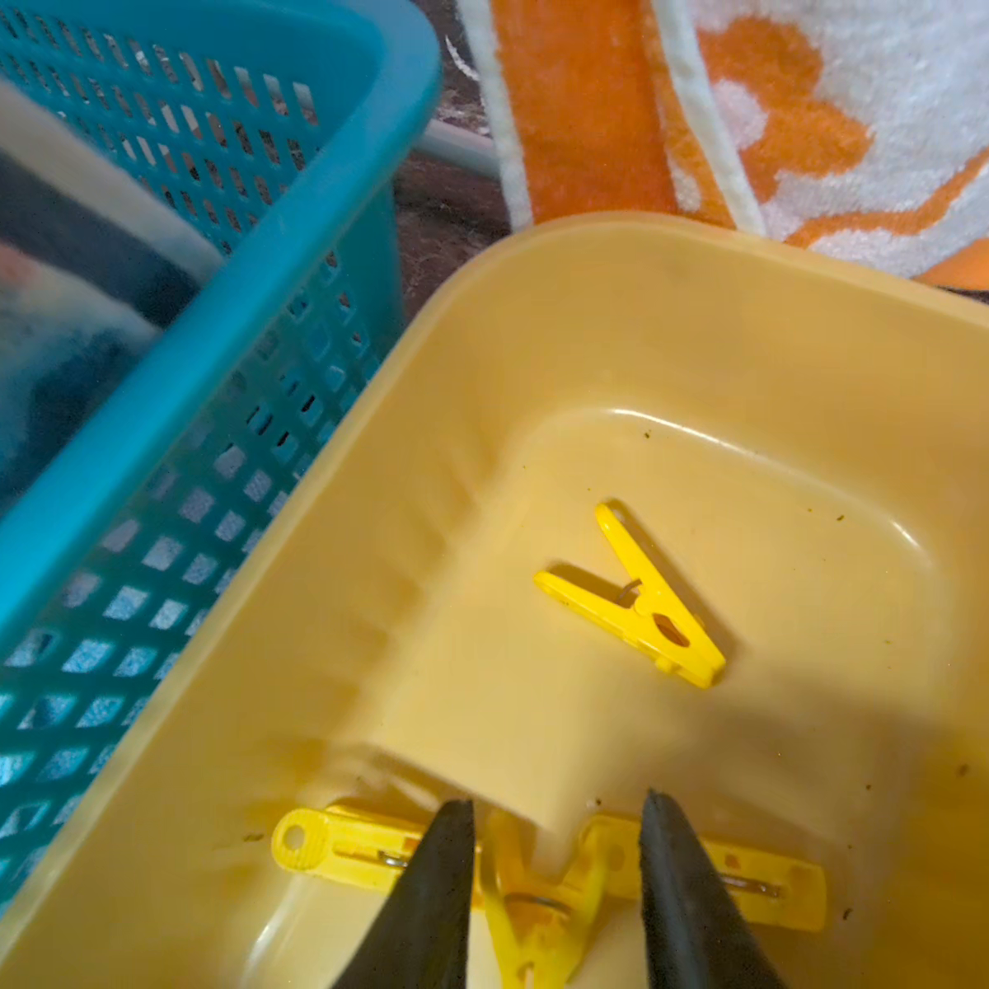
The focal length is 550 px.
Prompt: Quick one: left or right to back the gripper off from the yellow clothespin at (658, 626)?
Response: left

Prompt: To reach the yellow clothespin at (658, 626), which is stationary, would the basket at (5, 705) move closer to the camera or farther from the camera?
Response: farther

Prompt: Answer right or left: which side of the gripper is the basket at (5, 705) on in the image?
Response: left

